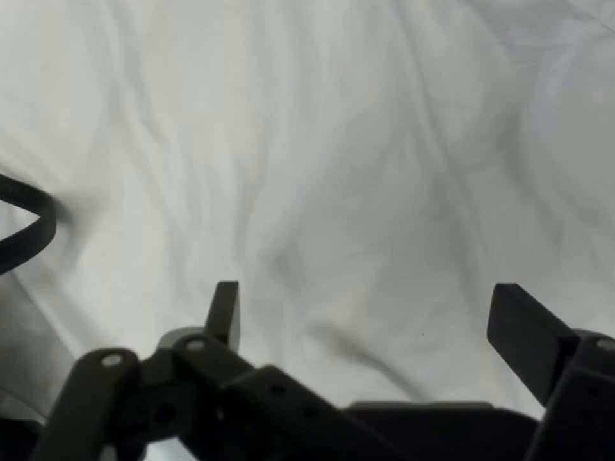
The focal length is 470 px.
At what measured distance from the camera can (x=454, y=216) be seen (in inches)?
10.56

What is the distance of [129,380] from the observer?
0.330ft

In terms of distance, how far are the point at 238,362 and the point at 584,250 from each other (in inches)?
9.15

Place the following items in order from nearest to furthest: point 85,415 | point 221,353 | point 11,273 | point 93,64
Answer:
point 85,415
point 221,353
point 93,64
point 11,273

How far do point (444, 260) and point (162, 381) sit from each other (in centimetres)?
20.1

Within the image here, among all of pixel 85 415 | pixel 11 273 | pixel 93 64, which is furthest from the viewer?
pixel 11 273

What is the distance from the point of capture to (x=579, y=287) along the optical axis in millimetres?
272

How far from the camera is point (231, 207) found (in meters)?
0.275

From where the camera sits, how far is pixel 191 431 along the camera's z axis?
11.3 cm

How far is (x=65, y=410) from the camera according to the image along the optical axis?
0.088m

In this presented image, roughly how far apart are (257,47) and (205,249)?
0.119 m

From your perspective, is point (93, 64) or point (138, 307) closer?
point (93, 64)

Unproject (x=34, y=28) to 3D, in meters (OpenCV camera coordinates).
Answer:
(-0.155, -0.115, 0.259)

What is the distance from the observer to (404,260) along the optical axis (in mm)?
275

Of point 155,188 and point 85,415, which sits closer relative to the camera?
point 85,415

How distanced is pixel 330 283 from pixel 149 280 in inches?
4.43

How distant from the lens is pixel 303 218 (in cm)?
27.4

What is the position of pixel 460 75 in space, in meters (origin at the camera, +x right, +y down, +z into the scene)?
(0.080, -0.081, 0.252)

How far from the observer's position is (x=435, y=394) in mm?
293

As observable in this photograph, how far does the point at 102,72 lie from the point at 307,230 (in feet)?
0.487

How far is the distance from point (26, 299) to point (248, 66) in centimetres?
20.5

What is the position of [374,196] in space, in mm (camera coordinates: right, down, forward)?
(37, -19, 268)
